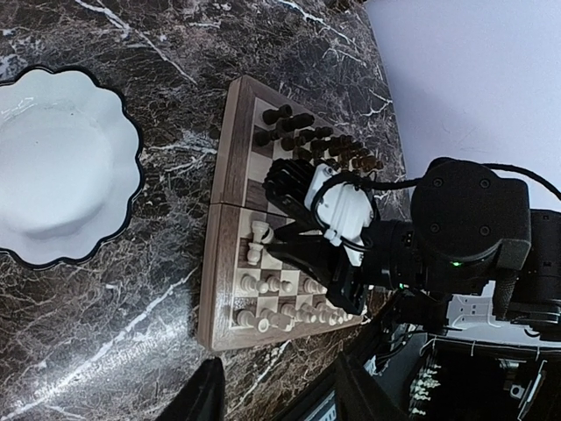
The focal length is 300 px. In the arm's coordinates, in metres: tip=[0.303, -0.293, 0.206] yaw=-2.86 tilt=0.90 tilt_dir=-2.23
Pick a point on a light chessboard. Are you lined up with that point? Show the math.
Light chessboard: at (238, 202)
Going straight down, the gripper lands at: (118, 287)
Gap right in the picture ≈ 0.112 m
Gap up in the picture ≈ 0.076 m
Picture right, in the arm's axes = (cos(yaw), sin(yaw)) = (cos(-2.86), sin(-2.86)) = (-0.961, -0.278)
Picture up, in the arm's axes = (-sin(yaw), cos(yaw)) = (0.278, -0.961)
Move = gap right × picture right + gap up × picture up = 0.112 × (-0.961, -0.278) + 0.076 × (0.278, -0.961) = (-0.087, -0.104) m
Target = tip + move = (0.303, -0.293) + (-0.087, -0.104) = (0.216, -0.397) m
Distance to move = √((-0.087)² + (-0.104)²) = 0.136 m
Lined up (within 0.02 m)? 0.136 ≥ 0.02, so no
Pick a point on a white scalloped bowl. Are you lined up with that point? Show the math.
White scalloped bowl: at (71, 173)
Going straight down, the gripper lands at: (118, 287)
Gap right in the picture ≈ -0.042 m
Gap up in the picture ≈ 0.092 m
Picture right, in the arm's axes = (cos(yaw), sin(yaw)) = (cos(-2.86), sin(-2.86)) = (-0.961, -0.278)
Picture up, in the arm's axes = (-sin(yaw), cos(yaw)) = (0.278, -0.961)
Move = gap right × picture right + gap up × picture up = -0.042 × (-0.961, -0.278) + 0.092 × (0.278, -0.961) = (0.066, -0.077) m
Target = tip + move = (0.303, -0.293) + (0.066, -0.077) = (0.369, -0.370) m
Distance to move = √(0.066² + (-0.077)²) = 0.101 m
Lined up (within 0.02 m)? 0.101 ≥ 0.02, so no
